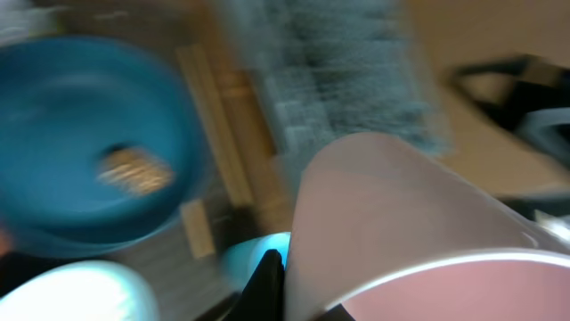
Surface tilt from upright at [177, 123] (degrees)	31
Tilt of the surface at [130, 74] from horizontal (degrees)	56
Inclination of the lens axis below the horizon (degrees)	47
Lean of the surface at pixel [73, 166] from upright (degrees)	87
